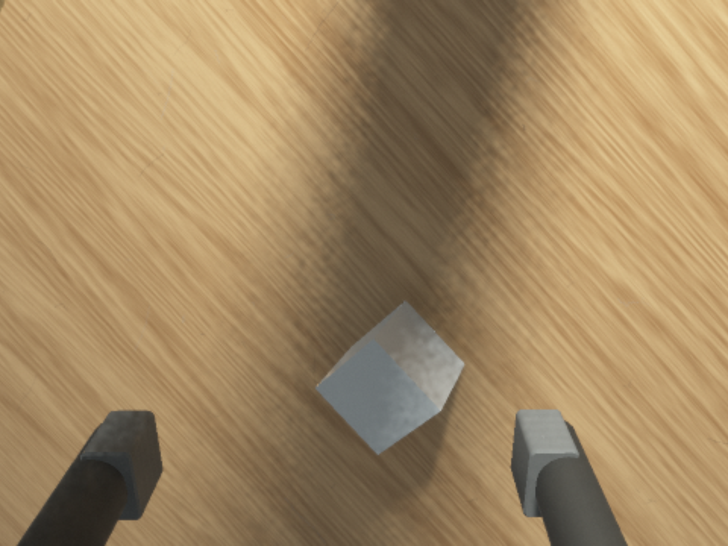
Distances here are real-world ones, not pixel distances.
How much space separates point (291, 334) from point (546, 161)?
136 millimetres

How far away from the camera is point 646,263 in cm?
22.0

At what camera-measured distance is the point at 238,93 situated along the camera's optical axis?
25.8 cm

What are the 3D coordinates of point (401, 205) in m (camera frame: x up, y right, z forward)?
(0.026, 0.014, 0.249)

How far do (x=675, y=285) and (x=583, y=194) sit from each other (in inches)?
1.79

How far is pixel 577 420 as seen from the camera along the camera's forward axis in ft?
0.83

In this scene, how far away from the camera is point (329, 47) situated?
0.779ft

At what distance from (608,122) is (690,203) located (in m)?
0.04

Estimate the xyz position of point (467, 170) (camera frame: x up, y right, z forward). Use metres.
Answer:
(0.038, 0.038, 0.233)

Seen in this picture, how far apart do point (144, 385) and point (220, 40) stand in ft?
0.60

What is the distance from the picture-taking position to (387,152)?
243 mm

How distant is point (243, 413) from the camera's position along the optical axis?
0.32 metres

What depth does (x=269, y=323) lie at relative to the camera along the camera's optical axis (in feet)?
0.96

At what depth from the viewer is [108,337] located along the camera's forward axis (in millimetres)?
337
